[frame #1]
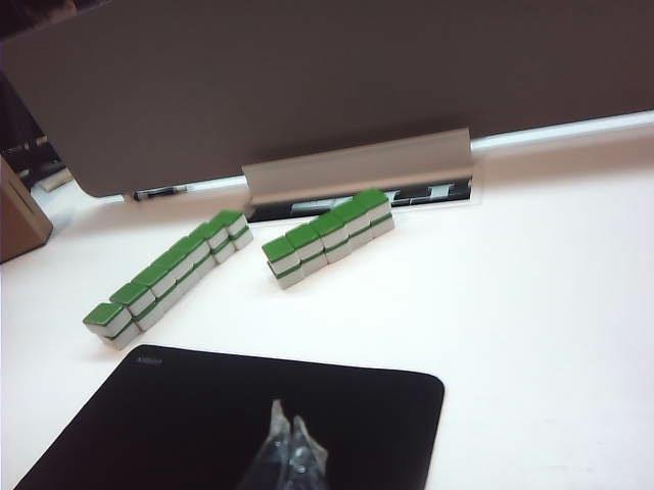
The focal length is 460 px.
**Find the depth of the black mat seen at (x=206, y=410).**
Approximately 0.431 m

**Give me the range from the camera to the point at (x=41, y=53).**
Approximately 0.773 m

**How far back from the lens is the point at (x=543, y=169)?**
Approximately 0.598 m

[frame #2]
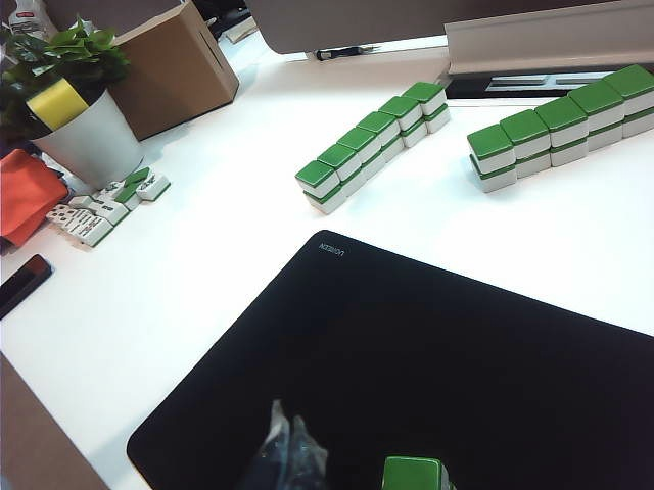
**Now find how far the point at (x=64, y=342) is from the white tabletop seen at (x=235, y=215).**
Approximately 0.262 m

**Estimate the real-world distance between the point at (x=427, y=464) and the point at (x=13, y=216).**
Approximately 0.850 m

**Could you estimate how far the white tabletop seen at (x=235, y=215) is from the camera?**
Approximately 0.624 m

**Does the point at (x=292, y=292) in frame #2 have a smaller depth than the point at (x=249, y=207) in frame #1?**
Yep

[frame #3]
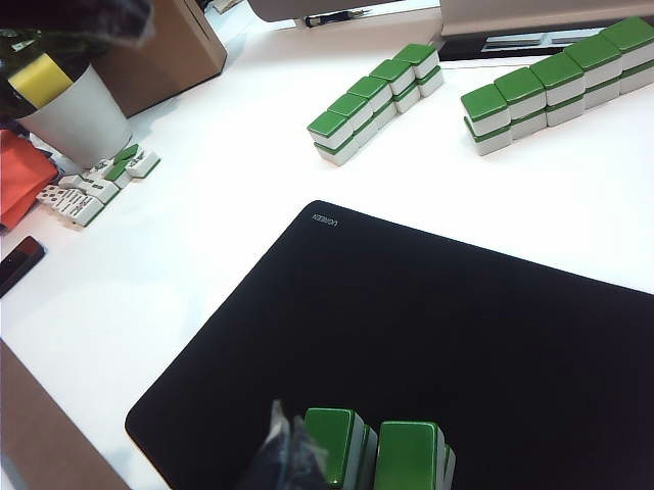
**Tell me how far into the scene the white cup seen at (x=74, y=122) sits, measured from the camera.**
Approximately 0.769 m

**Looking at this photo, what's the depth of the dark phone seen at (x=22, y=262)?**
Approximately 0.697 m

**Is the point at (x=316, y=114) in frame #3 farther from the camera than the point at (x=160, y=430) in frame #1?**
Yep

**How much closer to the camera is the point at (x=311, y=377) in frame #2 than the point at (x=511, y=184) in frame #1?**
0.204 m

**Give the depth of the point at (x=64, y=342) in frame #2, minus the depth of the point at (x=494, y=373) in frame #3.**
0.269 m

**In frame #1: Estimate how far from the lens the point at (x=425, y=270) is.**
Approximately 0.504 m

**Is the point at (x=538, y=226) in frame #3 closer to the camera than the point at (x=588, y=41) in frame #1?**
Yep

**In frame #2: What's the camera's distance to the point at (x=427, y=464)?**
Approximately 0.263 m

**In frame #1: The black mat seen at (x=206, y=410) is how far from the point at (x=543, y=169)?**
Approximately 0.490 m

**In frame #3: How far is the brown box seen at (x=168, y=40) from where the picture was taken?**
Approximately 0.837 m

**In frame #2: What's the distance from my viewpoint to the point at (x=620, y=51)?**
Approximately 0.531 m

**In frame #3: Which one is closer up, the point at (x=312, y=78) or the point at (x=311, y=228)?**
The point at (x=311, y=228)

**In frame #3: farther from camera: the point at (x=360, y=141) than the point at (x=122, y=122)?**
Nope

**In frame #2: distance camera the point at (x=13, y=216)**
Approximately 0.821 m

